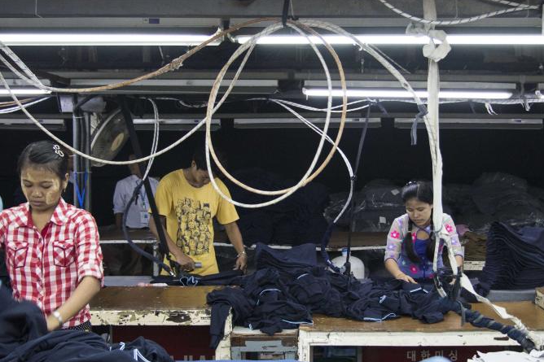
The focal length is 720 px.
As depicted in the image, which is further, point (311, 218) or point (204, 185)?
point (311, 218)

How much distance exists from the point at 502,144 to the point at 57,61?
5.05 meters

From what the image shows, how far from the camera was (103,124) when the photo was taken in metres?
5.32

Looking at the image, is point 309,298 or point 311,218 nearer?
point 309,298

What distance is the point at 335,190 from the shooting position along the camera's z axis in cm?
871

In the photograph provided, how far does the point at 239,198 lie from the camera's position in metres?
7.80

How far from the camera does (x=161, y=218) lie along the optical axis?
5.30 m

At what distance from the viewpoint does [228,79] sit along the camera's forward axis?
5489 mm

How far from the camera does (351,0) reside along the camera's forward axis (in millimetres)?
3949

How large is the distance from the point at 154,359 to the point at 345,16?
222 centimetres

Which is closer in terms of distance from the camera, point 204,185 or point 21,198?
point 204,185

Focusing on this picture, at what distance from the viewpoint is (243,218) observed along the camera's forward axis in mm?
7874

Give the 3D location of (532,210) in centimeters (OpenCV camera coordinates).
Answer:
(285, 32, 773)

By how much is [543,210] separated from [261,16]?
16.7 ft

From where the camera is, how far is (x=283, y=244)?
7789mm

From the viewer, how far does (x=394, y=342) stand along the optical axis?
12.4 ft

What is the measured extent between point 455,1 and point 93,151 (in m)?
2.80

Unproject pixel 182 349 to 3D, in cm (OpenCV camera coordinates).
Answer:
(-59, 110, 469)

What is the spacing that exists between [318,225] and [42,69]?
141 inches

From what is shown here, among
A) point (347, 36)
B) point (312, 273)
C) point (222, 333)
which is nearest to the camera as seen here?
point (347, 36)

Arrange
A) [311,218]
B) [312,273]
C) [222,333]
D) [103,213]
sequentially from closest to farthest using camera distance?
[222,333] → [312,273] → [311,218] → [103,213]

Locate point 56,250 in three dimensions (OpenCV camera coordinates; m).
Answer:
(-0.92, 0.30, 3.12)

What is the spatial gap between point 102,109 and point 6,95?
1.63m
